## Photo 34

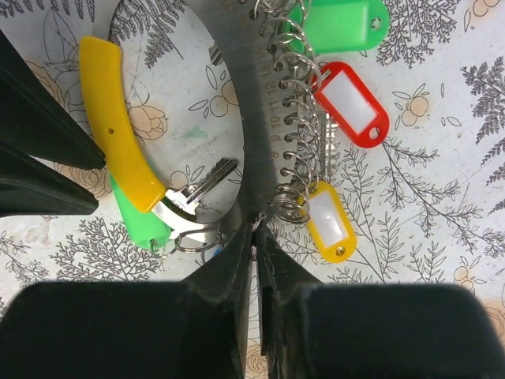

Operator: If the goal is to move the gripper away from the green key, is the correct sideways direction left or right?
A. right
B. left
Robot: B. left
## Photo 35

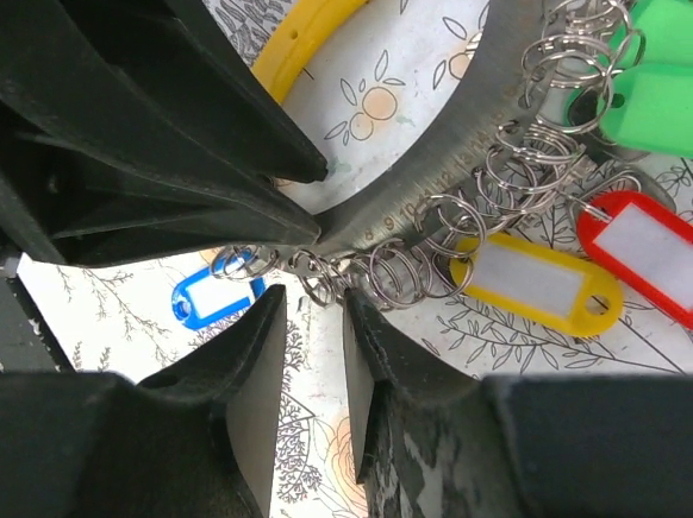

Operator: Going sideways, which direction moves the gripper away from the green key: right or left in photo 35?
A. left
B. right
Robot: A. left
